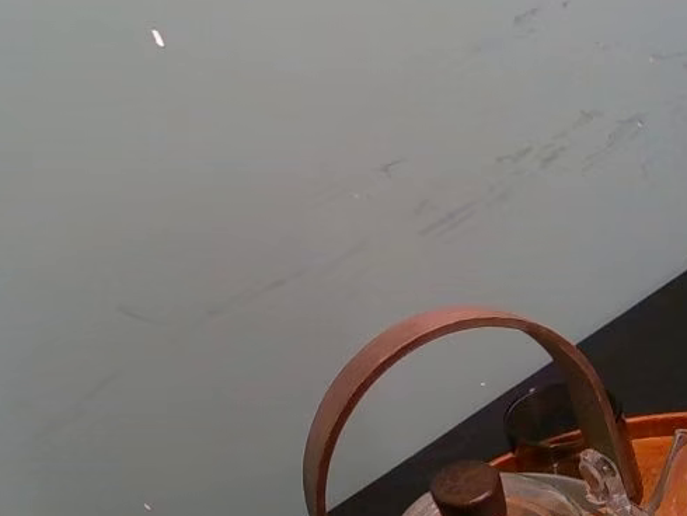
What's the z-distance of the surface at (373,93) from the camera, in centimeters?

40

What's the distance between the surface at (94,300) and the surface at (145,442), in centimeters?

11

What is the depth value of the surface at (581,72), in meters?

0.45

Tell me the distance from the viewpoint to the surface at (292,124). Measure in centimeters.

38

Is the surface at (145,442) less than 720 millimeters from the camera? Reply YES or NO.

YES.

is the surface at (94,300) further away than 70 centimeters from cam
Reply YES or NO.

NO.

